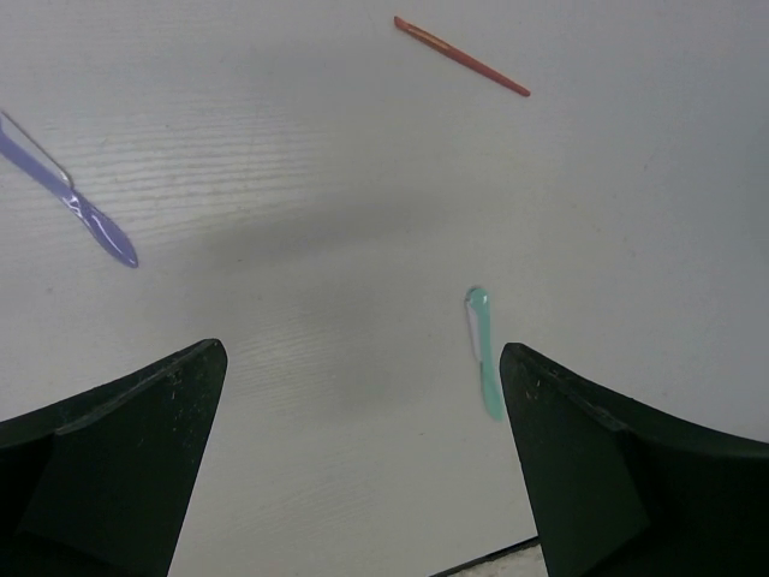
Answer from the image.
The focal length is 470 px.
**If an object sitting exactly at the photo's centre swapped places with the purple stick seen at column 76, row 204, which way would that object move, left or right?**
left

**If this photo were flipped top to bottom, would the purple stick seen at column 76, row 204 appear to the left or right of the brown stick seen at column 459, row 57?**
left

